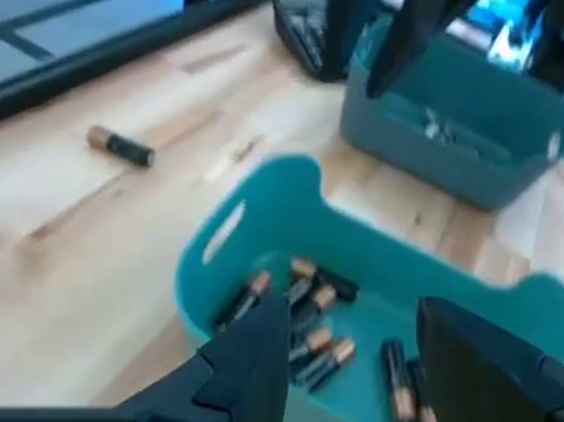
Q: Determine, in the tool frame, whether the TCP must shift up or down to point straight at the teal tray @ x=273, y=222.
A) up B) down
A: B) down
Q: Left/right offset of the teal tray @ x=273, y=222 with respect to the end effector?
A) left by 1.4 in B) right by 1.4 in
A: A) left by 1.4 in
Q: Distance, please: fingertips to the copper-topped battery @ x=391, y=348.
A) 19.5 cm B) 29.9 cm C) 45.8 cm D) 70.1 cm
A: A) 19.5 cm
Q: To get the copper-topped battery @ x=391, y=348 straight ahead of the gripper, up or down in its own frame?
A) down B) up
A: A) down
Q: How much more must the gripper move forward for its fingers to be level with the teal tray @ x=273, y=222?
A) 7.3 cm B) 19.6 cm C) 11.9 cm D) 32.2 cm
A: B) 19.6 cm
